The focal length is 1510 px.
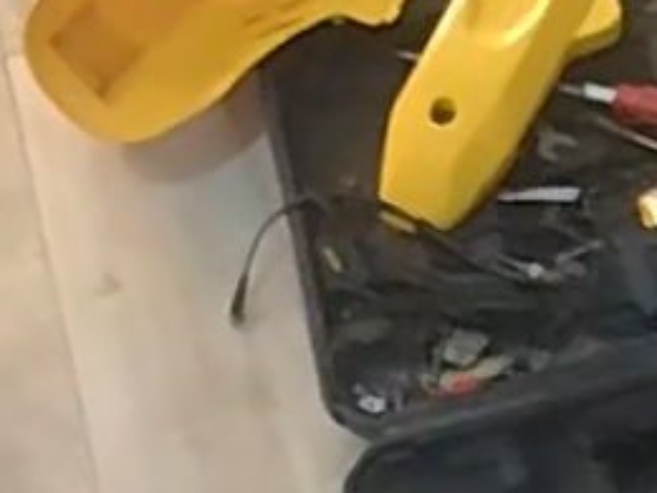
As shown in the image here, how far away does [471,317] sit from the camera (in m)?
0.975

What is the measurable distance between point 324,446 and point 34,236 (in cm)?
27.8

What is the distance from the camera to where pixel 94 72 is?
3.500 ft

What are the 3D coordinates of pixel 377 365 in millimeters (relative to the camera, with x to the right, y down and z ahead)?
(31, 75, 964)

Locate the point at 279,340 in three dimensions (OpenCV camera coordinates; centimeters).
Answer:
(-3.2, 6.1, 99.5)

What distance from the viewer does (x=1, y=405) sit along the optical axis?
1019mm

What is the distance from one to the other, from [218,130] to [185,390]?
0.222 m

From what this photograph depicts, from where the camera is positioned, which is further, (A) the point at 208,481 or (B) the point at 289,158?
(B) the point at 289,158

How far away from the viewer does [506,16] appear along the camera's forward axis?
3.286 feet

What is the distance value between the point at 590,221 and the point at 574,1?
15.2 cm

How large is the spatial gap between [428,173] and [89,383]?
260mm

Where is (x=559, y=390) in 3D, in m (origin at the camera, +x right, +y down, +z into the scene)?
(0.142, 0.089, 0.924)

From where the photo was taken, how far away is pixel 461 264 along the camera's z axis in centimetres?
98.7

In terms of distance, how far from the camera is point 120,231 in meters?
1.077

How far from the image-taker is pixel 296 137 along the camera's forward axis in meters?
1.102

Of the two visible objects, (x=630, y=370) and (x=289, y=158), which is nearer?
(x=630, y=370)

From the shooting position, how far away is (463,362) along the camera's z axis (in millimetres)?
956

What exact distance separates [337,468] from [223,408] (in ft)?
0.296

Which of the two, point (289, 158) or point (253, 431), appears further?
point (289, 158)

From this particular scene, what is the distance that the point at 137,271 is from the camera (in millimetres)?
1052

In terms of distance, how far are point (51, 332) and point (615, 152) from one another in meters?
0.396
